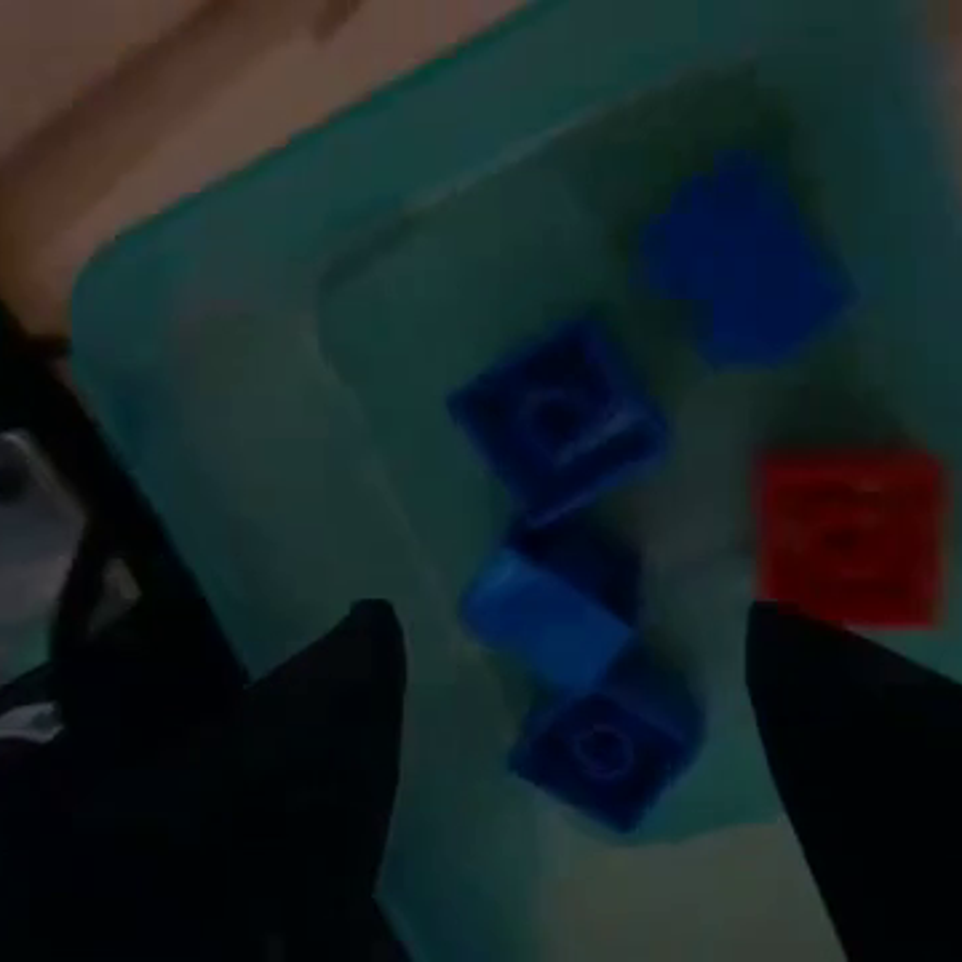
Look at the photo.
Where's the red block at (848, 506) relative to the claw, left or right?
right
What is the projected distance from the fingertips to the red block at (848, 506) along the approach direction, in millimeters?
around 58 millimeters
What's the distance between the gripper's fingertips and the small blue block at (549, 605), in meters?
around 0.066 meters
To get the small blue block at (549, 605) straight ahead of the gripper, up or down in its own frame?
down
